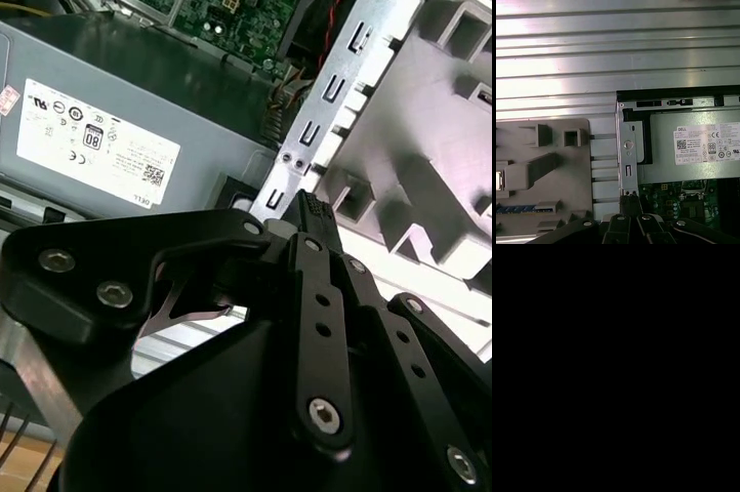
I'm wondering how far the spot at pixel (321, 394) is from the spot at pixel (252, 191). Answer in centimetres. Return JSON.
Answer:
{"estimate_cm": 15.5}
Distance of the spot at pixel (414, 270) relative to the spot at pixel (452, 284) (centimetres)? Return JSON.
Answer:
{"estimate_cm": 4.8}
how far is the spot at pixel (287, 274) from the spot at pixel (409, 39) in real life
Answer in centimetres. Return JSON.
Answer:
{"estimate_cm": 28.4}
Estimate the camera's range to the spot at pixel (153, 110). Answer in centimetres. Return JSON.
Answer:
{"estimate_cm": 20.1}
What's the z-distance of the spot at pixel (252, 191) from the camera (centimetres)? Return JSON.
Answer:
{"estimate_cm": 21.2}
